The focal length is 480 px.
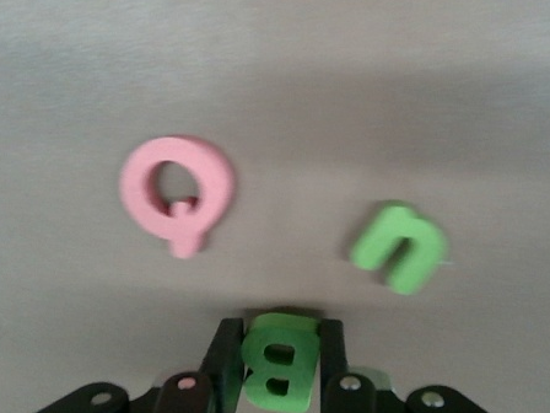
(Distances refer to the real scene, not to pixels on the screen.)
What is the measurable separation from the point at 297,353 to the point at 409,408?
0.046m

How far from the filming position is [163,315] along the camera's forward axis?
0.565 feet

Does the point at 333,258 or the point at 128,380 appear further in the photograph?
the point at 128,380

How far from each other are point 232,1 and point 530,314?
5.57 inches

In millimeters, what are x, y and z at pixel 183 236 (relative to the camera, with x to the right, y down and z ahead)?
(-29, 9, 155)

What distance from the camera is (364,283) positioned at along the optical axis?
0.530 ft

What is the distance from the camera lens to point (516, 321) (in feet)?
0.524

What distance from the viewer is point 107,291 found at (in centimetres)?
17.2

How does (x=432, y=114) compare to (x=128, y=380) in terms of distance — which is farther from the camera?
(x=128, y=380)

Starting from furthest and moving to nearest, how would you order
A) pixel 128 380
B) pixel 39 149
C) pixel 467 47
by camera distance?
pixel 128 380, pixel 39 149, pixel 467 47

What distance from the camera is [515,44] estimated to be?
135 mm

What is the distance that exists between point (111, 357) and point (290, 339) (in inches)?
2.87

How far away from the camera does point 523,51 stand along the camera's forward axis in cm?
13.5

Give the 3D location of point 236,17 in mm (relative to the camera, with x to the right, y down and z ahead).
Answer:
(-11, -57, 141)

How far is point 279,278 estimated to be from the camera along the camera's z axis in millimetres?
164

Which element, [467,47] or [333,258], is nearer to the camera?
[467,47]

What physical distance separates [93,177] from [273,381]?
0.088 meters

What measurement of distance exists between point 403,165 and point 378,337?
62 mm

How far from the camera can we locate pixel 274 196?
15.6cm

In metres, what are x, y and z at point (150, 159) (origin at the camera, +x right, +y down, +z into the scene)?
(-0.038, -0.015, 0.149)

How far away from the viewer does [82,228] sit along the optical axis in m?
0.166

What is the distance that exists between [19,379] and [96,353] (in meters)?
0.033

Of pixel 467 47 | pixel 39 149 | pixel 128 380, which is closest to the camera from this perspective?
pixel 467 47
